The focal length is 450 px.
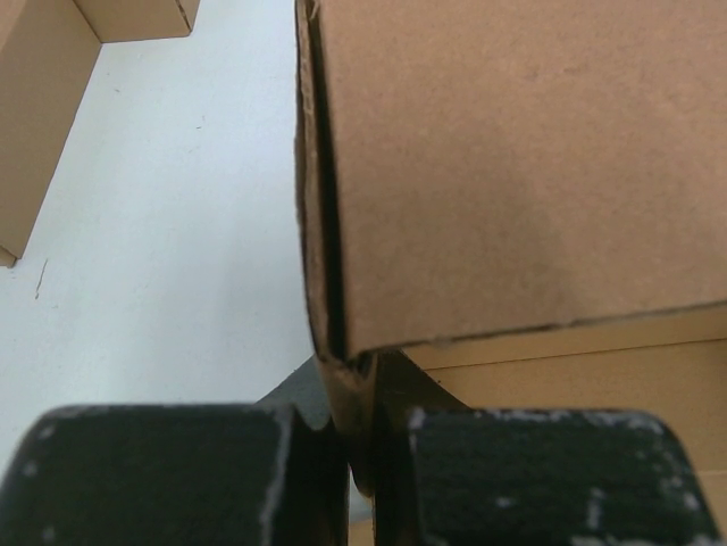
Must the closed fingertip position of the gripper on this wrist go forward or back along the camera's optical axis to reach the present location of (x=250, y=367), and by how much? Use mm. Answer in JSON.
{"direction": "forward", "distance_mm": 79}

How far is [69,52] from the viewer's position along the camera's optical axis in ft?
0.972

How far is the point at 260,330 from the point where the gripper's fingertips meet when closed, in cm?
10.4

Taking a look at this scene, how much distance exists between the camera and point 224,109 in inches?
11.85

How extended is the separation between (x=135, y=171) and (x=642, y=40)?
288 mm

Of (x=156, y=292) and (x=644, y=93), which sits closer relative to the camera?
(x=644, y=93)

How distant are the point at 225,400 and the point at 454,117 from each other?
195 mm

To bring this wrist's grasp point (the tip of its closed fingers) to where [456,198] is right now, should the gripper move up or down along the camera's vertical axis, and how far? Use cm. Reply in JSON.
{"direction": "up", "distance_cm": 2.9}

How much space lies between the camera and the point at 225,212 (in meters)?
0.267

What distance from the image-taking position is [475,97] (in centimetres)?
7.0

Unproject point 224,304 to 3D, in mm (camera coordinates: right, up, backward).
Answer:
(-79, -15, -243)

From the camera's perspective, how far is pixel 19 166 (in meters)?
0.256

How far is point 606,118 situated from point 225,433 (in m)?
0.069

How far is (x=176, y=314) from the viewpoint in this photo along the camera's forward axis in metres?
0.242

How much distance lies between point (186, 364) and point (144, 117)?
0.179 metres

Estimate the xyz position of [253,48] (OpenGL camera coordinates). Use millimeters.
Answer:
(-84, 168, -325)

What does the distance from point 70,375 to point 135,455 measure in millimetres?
244

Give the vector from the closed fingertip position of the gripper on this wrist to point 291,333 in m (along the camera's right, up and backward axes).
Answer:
(-0.038, -0.013, -0.086)

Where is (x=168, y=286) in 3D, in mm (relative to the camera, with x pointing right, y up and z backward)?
(-112, -5, -249)

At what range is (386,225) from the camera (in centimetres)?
6.3

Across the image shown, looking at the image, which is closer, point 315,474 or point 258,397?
point 315,474

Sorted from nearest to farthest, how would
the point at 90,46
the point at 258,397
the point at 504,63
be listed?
the point at 504,63
the point at 258,397
the point at 90,46

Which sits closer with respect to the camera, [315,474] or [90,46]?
[315,474]

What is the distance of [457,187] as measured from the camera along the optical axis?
6.5 centimetres

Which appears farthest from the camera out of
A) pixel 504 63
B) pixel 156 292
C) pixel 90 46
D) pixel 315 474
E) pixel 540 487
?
pixel 90 46

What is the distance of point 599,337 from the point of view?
216 mm
